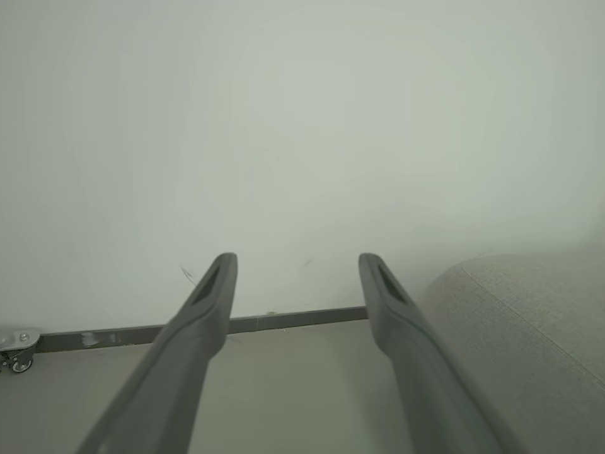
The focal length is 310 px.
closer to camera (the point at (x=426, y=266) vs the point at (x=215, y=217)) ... The point at (x=215, y=217).
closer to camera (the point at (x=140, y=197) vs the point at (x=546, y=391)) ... The point at (x=546, y=391).
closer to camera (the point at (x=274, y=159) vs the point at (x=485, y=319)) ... The point at (x=485, y=319).
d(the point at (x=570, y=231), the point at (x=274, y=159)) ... 108 centimetres.
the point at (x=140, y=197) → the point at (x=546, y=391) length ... 70 centimetres.
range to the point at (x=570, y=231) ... 103 centimetres.
